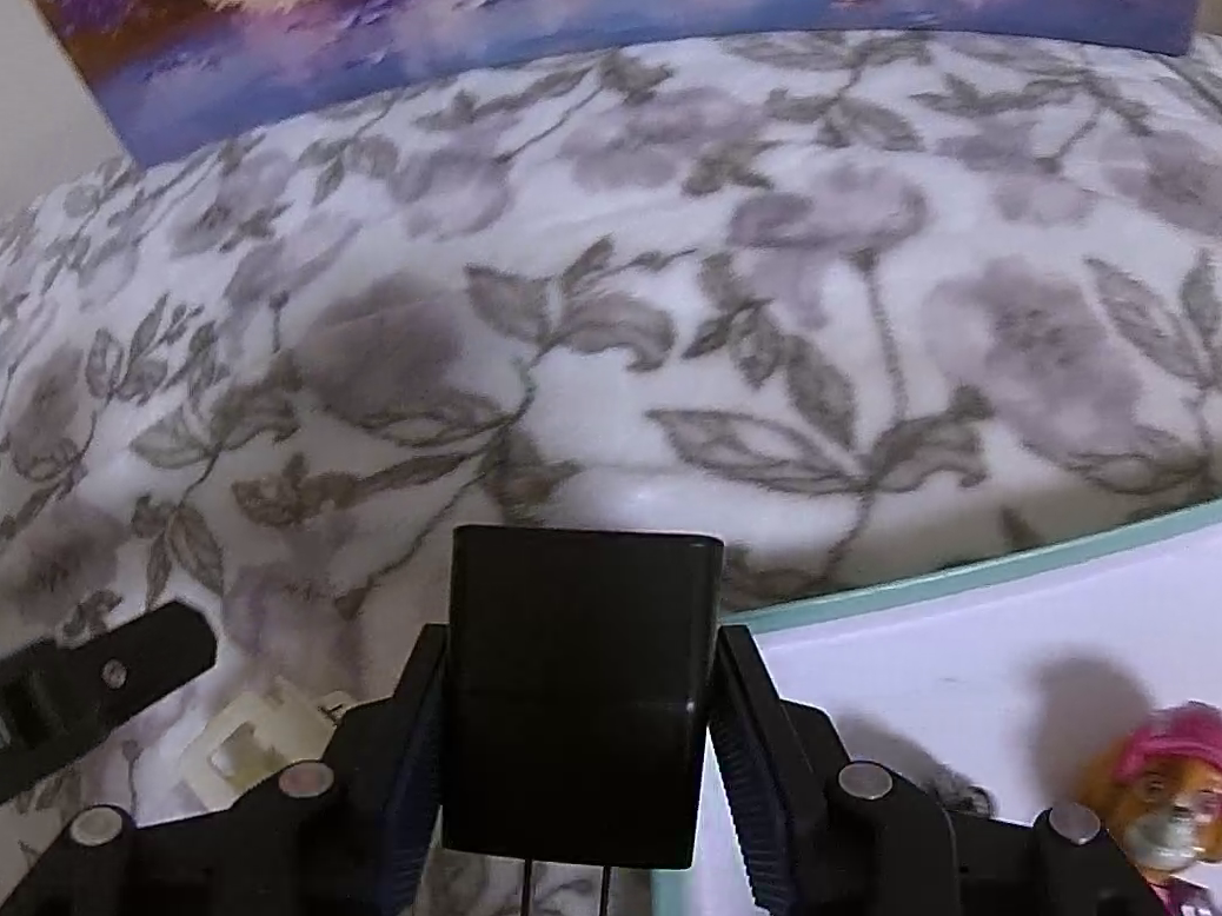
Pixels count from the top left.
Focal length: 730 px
the black plug adapter at (578, 666) breadth: 1.6in.
real distance the black plug adapter at (578, 666) to the flowered fleece bed blanket at (854, 306): 5.9in.
